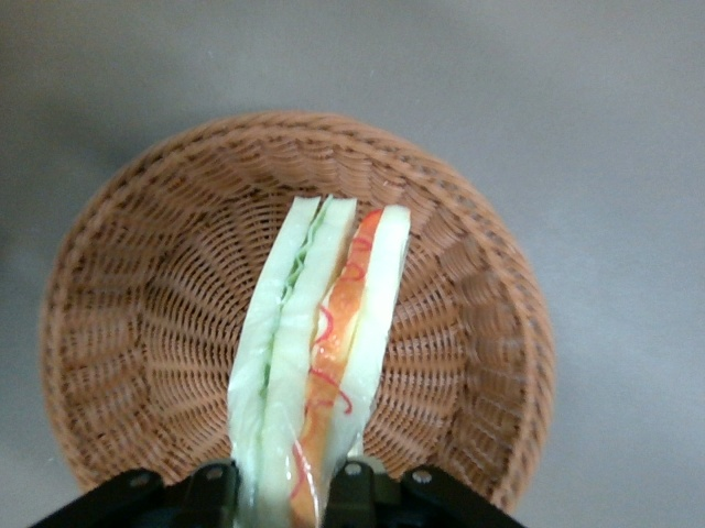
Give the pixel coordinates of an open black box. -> I don't see the open black box anywhere in the frame.
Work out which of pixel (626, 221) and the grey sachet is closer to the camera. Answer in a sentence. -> I can't tell, because I don't see any grey sachet.
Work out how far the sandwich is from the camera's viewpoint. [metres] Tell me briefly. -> Close to 0.124 m.
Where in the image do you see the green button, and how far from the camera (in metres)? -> I can't spot any green button.
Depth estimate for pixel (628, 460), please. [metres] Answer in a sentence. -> The camera is 0.285 m from pixel (628, 460).
